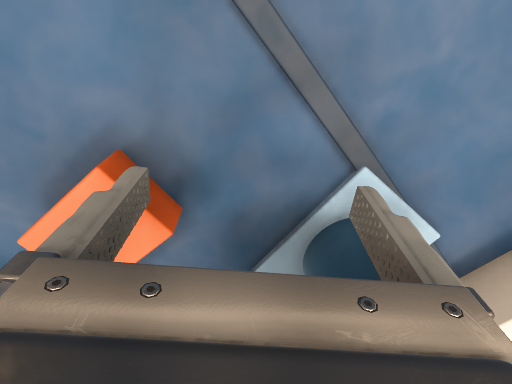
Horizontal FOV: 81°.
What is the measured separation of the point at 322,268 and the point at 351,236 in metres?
0.03

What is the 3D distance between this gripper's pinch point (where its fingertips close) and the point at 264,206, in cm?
6.1

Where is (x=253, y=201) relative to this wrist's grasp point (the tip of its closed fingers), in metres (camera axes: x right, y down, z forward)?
(0.000, 0.007, 0.057)

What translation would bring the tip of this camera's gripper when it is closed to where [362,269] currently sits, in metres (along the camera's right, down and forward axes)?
(0.062, 0.043, 0.007)

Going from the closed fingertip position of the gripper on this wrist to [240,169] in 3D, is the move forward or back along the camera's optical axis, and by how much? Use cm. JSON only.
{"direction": "forward", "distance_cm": 4.6}

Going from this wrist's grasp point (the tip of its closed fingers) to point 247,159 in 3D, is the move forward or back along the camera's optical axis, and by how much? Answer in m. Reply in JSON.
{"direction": "forward", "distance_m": 0.043}

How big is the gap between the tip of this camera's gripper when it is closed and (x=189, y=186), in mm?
68

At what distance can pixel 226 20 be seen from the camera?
17.0cm

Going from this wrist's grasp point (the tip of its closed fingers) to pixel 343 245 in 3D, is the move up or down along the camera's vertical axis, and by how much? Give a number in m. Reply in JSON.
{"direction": "down", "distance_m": 0.034}

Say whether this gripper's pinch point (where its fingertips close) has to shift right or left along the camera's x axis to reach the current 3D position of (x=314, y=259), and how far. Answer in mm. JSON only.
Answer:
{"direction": "right", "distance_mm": 42}

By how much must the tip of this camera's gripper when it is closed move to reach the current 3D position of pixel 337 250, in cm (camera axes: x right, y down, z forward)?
(5.4, 3.7, 3.0)

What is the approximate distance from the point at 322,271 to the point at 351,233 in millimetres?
32

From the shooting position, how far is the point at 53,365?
51mm

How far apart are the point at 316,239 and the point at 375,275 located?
2.36 inches

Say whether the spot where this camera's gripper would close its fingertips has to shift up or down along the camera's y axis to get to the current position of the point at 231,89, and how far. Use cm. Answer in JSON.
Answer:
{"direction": "up", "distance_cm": 6.4}

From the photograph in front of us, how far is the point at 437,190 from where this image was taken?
0.22 metres

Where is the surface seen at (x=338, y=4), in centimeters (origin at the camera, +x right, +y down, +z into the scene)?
(4.6, -10.5, 16.9)

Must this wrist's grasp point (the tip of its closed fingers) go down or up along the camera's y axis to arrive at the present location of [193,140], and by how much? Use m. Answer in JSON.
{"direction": "up", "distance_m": 0.035}

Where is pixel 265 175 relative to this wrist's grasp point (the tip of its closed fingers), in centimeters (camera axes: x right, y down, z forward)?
(0.8, -1.2, 4.8)

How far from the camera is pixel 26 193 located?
212 mm
